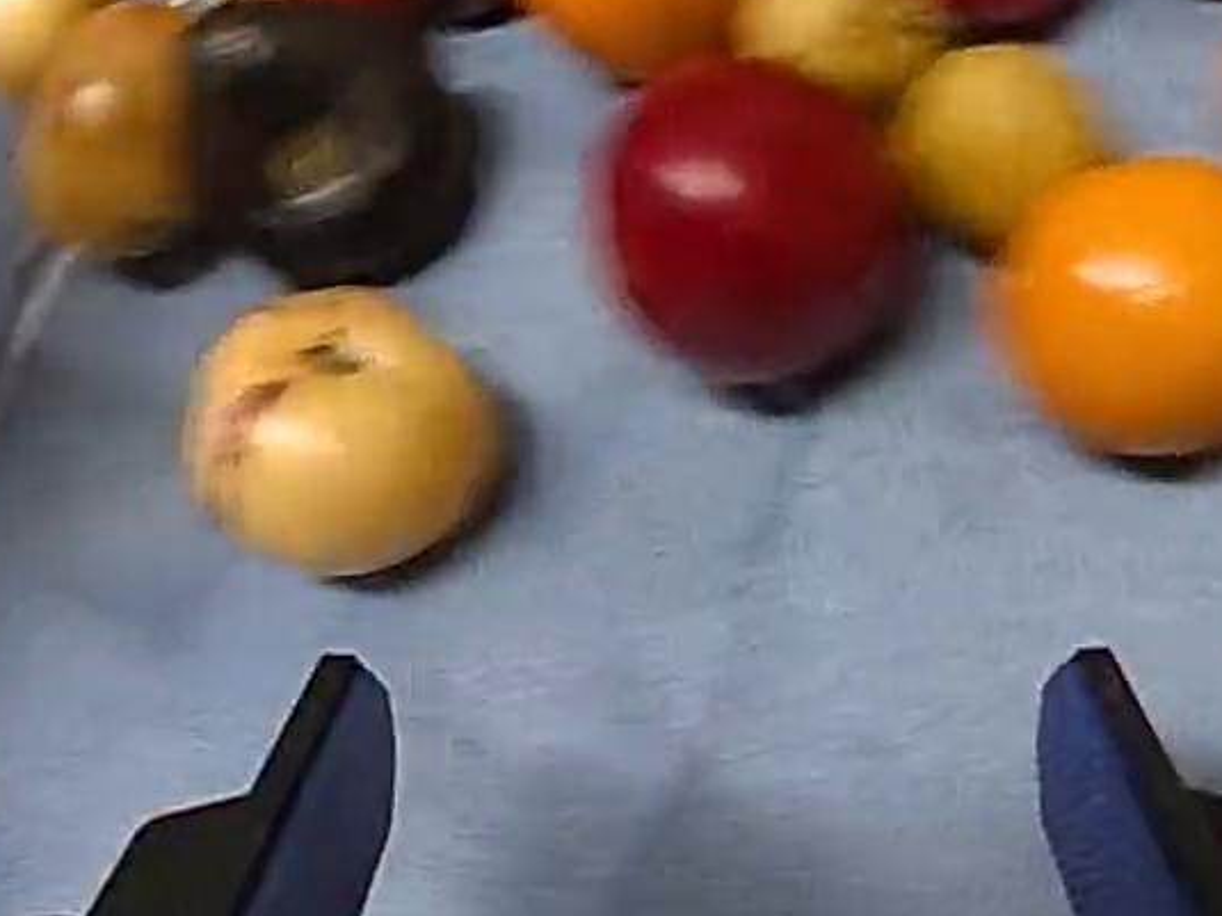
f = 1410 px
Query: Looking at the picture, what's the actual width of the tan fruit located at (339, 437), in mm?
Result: 39 millimeters
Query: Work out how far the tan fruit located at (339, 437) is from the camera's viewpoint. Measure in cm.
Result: 16.6 centimeters
